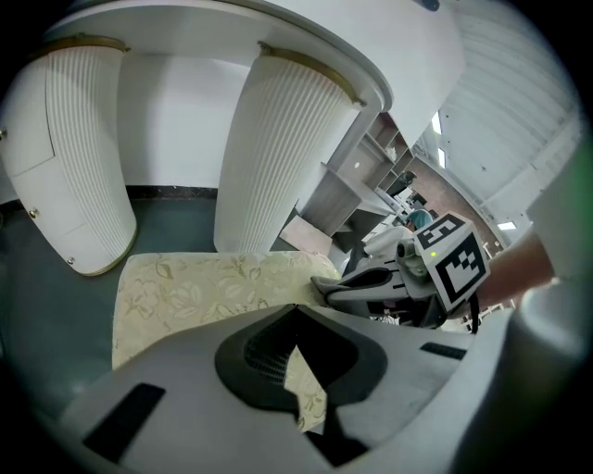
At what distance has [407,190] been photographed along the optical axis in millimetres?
2578

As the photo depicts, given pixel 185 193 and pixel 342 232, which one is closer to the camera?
pixel 185 193

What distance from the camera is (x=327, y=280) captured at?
0.21 m

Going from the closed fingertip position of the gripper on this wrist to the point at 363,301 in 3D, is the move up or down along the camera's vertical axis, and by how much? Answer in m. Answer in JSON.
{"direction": "down", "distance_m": 0.023}

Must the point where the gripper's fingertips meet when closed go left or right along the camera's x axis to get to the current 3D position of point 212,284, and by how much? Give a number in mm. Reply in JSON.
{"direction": "left", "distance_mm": 104}

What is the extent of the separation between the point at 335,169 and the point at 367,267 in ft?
3.01

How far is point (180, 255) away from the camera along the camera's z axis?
151mm

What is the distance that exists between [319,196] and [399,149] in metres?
0.92

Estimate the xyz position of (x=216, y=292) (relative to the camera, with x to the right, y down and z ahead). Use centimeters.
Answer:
(-9.0, 6.3, 14.2)

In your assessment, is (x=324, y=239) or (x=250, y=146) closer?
(x=250, y=146)

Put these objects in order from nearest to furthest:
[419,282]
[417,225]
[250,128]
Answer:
[419,282]
[250,128]
[417,225]

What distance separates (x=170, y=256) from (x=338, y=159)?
106.0 cm

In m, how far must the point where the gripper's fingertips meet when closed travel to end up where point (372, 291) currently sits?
0.09

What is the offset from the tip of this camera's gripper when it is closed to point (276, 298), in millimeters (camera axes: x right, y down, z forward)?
(-32, 25, 58)

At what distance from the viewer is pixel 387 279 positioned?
15.3 centimetres

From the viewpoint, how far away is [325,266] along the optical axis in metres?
0.25

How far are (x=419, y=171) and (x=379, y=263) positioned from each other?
5998 millimetres

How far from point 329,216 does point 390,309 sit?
36.48 inches

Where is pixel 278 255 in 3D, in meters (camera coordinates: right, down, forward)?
(-0.027, 0.029, 0.221)

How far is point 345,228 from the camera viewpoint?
142.9 centimetres

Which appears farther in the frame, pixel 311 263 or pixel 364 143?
pixel 364 143

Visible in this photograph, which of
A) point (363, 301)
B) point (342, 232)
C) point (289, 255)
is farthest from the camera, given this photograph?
point (342, 232)

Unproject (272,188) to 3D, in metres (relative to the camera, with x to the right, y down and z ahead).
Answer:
(-0.061, -0.132, 0.365)

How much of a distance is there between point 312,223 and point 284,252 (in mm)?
947

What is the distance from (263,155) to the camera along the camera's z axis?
11.59 inches

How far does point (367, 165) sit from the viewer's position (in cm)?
114.7

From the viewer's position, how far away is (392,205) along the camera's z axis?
3.875 feet
